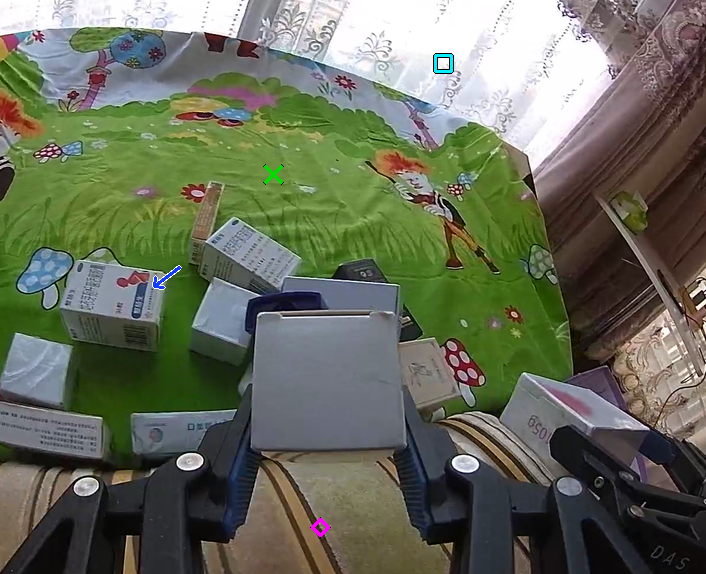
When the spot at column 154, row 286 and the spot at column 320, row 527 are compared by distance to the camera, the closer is the spot at column 320, row 527.
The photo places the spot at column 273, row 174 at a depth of 40.5 centimeters.
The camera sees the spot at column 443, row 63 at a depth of 71.0 centimeters.
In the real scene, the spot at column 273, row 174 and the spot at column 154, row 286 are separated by 24.0 centimeters, point to point.
